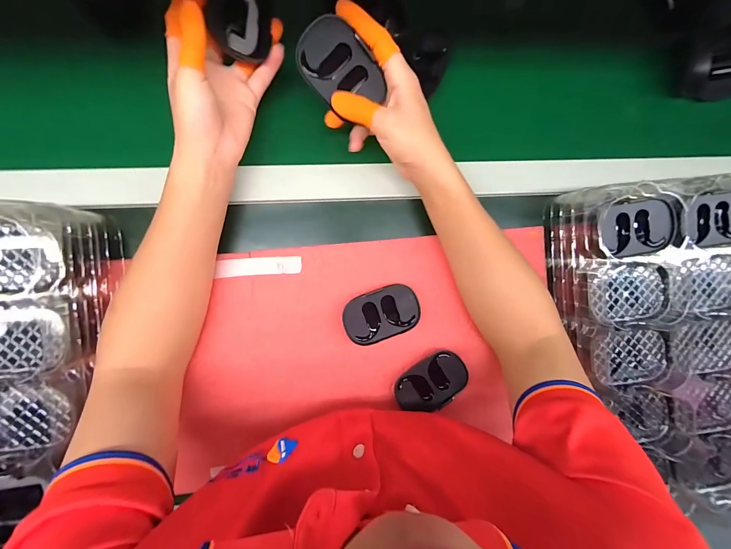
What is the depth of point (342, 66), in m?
0.294
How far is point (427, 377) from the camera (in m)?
0.374
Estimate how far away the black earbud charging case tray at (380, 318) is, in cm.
37.3
